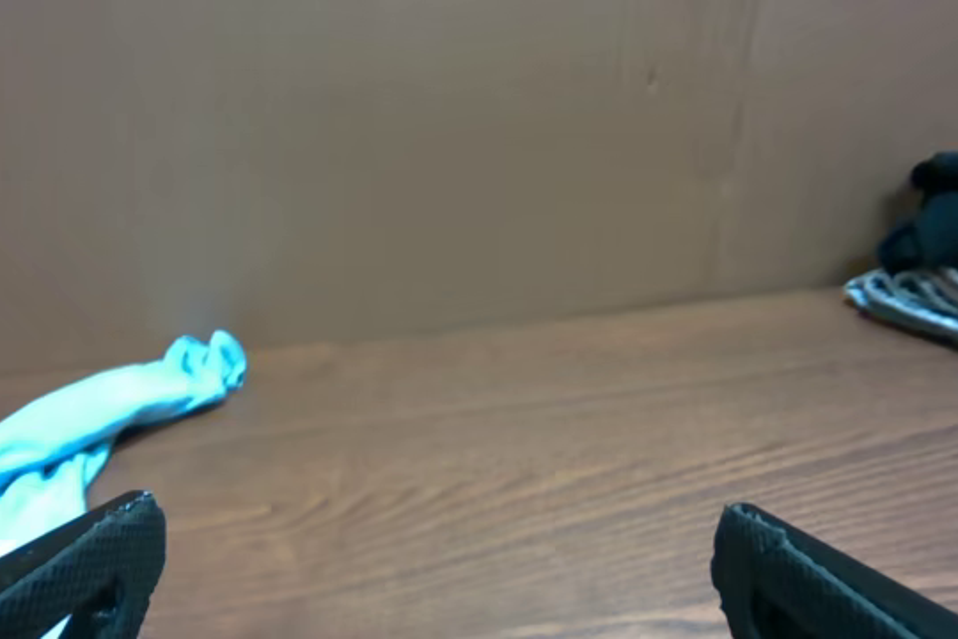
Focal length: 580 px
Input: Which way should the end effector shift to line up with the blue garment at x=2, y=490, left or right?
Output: Going by the photo, left.
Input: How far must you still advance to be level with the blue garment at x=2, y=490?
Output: Estimated 23.4 centimetres.
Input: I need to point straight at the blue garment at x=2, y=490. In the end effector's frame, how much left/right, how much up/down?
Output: Go 30.8 centimetres to the left and 21.0 centimetres down.
